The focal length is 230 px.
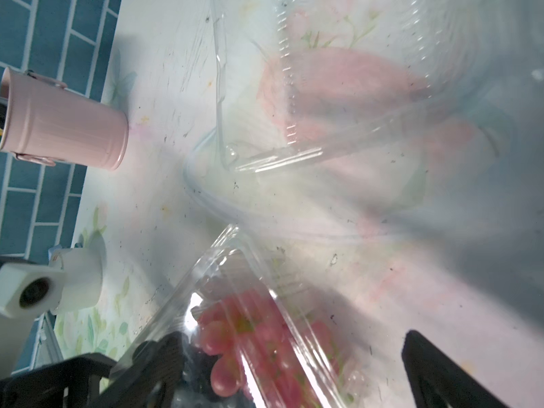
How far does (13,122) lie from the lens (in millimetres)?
273

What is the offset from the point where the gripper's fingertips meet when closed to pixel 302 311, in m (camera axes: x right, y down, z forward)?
(0.018, 0.022, 0.074)

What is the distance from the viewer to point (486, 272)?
111 mm

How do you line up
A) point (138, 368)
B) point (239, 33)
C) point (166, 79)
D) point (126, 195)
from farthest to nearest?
point (126, 195), point (166, 79), point (239, 33), point (138, 368)

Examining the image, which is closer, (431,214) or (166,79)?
(431,214)

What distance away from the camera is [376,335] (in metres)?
0.138

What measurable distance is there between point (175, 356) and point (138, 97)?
36.0cm

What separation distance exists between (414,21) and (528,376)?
0.190 meters

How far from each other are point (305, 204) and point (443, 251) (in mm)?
91

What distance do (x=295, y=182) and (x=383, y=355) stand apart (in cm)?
12.2

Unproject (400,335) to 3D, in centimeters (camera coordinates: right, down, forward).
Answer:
(7.6, 7.3, 13.0)

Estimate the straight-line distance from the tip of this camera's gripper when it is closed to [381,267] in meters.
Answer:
0.080

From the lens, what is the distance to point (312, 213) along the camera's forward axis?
170 millimetres

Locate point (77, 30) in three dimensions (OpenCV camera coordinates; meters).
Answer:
(-0.340, -0.283, 0.428)

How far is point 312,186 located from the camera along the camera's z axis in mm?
173

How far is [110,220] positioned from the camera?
371mm

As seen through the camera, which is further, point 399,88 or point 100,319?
point 100,319

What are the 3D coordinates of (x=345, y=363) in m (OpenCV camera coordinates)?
(0.049, 0.099, 0.147)

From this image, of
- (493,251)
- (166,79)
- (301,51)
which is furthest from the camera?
(166,79)

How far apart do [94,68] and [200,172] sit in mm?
394

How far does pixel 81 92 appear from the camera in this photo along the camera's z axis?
45.7cm

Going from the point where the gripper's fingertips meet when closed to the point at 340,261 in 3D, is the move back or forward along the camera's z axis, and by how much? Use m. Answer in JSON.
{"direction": "forward", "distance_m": 0.061}

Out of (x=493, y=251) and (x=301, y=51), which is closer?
(x=493, y=251)

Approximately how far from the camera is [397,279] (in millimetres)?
134

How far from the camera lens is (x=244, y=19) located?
0.232m

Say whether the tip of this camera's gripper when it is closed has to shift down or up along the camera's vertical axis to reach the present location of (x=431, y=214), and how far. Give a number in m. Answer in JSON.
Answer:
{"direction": "up", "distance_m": 0.047}

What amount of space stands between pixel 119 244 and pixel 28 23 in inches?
14.18
